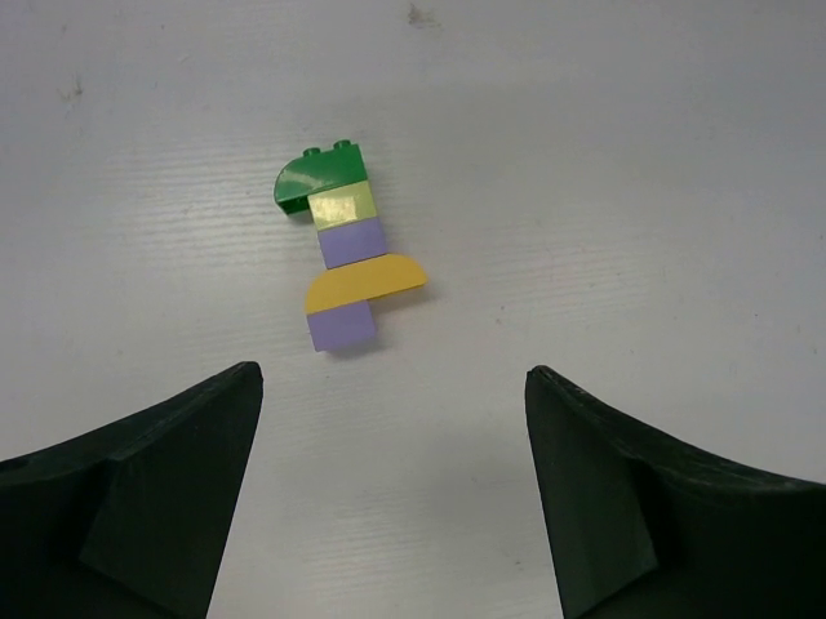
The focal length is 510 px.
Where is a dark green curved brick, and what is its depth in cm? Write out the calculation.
Position in the image: (333, 168)
Endpoints: (274, 195), (361, 152)
Span in the image = √((361 − 274)² + (195 − 152)²) = 97 px
True span ≈ 4.8 cm
Distance = focal length × true span / span in the image = 510 × 4.8 / 97 = 25.2 cm
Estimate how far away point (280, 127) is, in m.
0.278
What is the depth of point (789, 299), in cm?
29.8
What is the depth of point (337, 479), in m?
0.279
